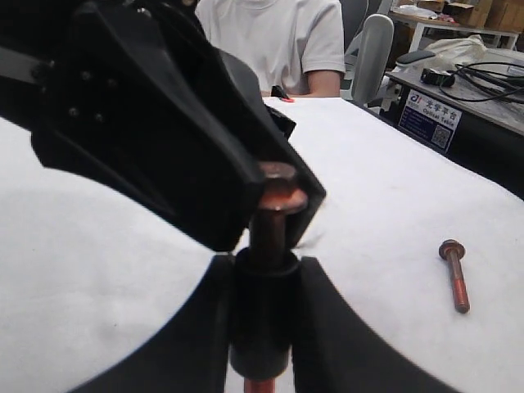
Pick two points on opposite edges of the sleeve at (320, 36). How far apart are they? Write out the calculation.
Physical span ≈ 8.9 cm
Endpoints: (308, 37), (343, 36)
Apparent span = √((343 − 308)² + (37 − 36)²) = 35 px
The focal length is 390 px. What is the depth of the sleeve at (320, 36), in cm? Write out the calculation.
Depth = focal length × physical span ÷ apparent span = 390 × 8.9 ÷ 35 = 99.2 cm
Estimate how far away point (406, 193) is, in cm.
44.4
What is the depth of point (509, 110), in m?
0.607
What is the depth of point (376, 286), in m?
0.301
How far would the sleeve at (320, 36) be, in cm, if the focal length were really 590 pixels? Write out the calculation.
Depth = focal length × physical span ÷ apparent span = 590 × 8.9 ÷ 35 = 150.0 cm
